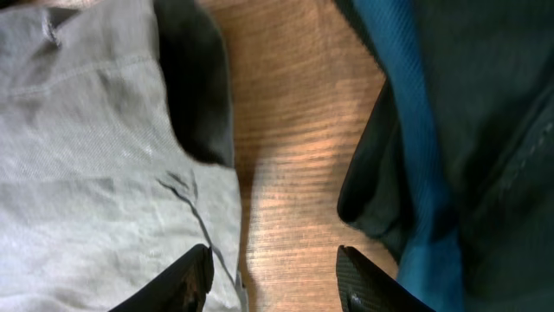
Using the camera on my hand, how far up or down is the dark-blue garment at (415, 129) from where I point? You need 43 mm up.
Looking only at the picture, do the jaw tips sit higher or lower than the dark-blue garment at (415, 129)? In the picture, the jaw tips appear lower than the dark-blue garment at (415, 129).
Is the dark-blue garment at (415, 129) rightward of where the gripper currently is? yes
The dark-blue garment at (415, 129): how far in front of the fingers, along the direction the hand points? Something like 9 mm.
